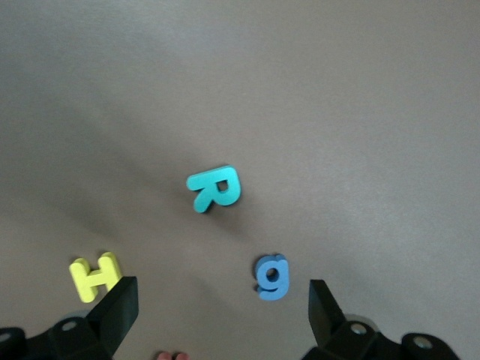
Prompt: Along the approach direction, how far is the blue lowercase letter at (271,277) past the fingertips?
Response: Approx. 5.5 cm

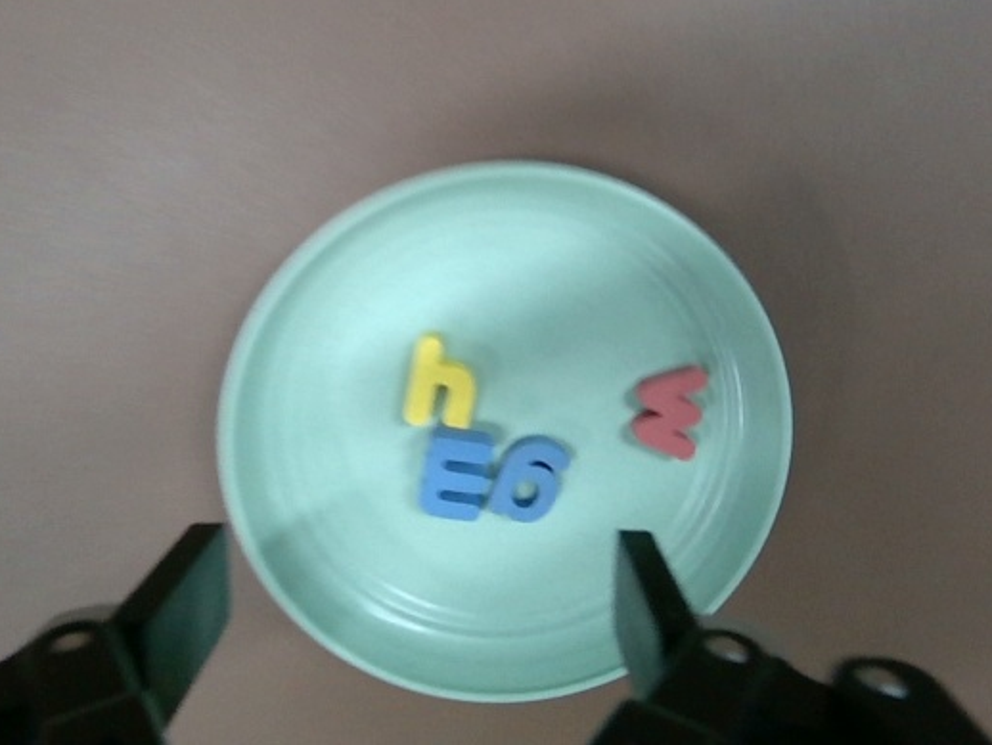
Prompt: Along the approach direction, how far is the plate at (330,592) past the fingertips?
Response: Approx. 11.0 cm

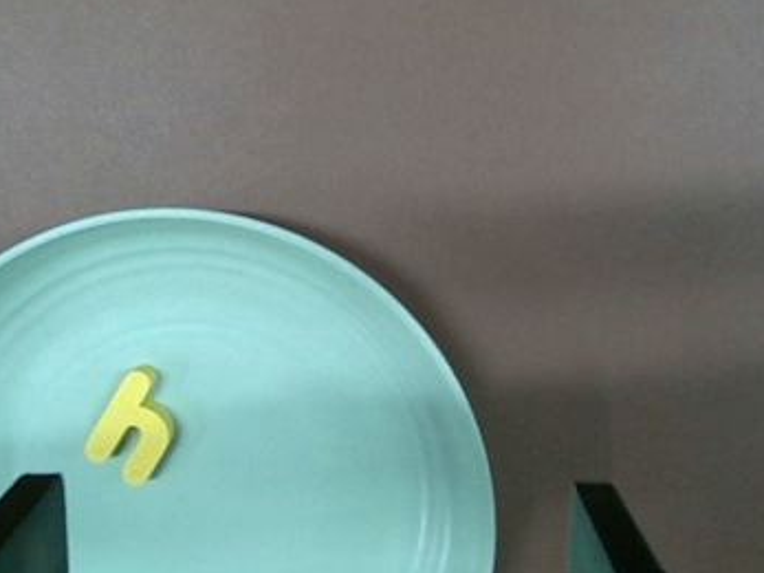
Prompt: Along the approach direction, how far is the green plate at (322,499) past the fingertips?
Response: Approx. 11.7 cm

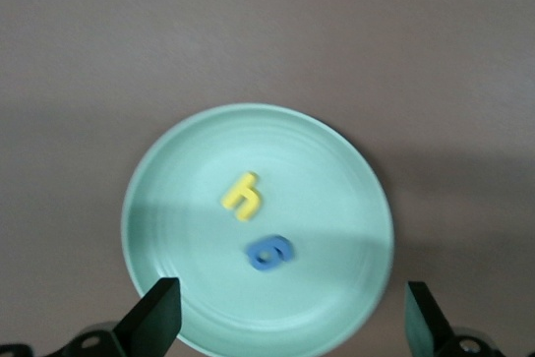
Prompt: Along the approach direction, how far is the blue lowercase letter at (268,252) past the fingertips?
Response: Approx. 13.3 cm

